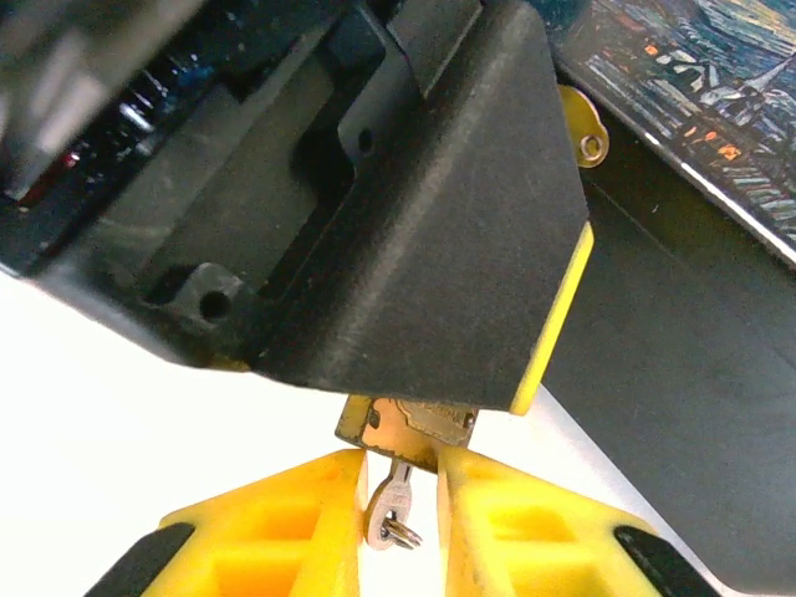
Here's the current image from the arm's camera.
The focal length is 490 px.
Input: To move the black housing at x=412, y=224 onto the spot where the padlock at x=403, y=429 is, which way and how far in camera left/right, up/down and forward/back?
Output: Left 0.0 centimeters, down 3.2 centimeters, forward 3.5 centimeters.
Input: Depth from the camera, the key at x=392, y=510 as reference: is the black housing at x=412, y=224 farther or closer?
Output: Closer.
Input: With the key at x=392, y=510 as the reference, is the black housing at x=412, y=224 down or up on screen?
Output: Up.
